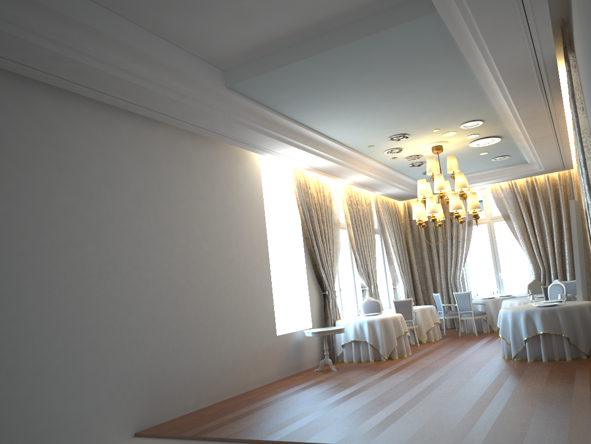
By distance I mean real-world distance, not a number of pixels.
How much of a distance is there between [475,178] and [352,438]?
434 inches

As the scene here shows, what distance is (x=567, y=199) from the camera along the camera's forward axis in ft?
46.5

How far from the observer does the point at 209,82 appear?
6.64m

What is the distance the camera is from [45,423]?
5.28 m

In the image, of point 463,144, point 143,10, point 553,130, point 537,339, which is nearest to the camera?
point 143,10

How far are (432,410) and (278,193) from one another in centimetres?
628

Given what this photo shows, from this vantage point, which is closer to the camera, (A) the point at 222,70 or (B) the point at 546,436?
(B) the point at 546,436

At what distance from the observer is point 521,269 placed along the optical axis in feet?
68.1

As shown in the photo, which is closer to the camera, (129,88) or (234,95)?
(129,88)

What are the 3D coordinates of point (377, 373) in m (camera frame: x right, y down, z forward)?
(1.39, 2.58, 8.74)

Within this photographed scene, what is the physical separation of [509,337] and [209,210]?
18.1 feet

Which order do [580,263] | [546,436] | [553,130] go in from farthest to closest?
[553,130], [580,263], [546,436]

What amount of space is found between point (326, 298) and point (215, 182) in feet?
13.0

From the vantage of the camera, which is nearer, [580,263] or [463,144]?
[580,263]

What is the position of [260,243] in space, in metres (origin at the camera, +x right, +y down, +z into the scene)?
(-0.65, 0.39, 9.31)

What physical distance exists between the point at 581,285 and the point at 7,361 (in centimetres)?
879

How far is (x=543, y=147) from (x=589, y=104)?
242 inches

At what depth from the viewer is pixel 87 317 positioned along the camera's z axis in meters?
5.92

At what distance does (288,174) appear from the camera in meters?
11.0

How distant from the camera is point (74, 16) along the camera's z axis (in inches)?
193

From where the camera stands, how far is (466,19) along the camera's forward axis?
539 cm

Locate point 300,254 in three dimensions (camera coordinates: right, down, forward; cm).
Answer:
(10, 67, 1076)

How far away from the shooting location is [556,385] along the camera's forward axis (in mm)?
6413
